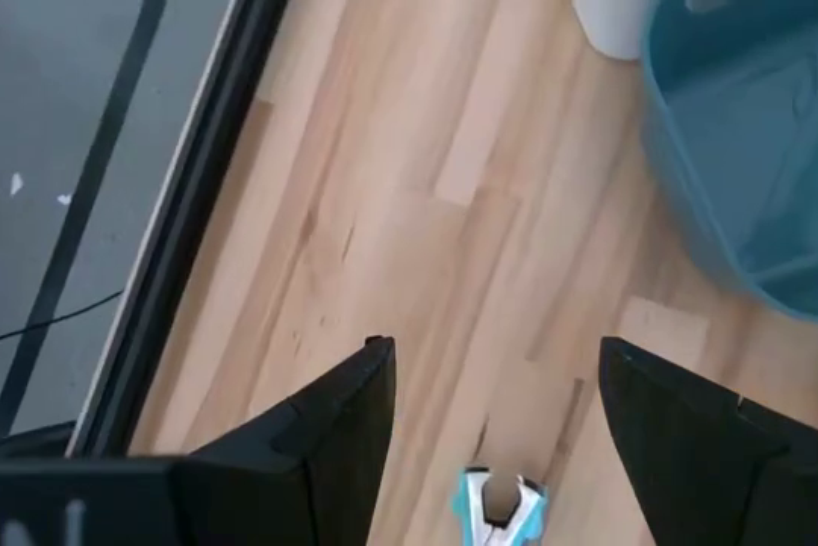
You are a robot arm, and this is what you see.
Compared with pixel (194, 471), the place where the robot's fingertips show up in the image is higher.
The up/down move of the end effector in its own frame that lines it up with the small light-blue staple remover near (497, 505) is 14.9 centimetres down.
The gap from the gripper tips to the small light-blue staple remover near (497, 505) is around 18.4 centimetres.
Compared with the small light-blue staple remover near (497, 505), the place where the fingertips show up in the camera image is higher.
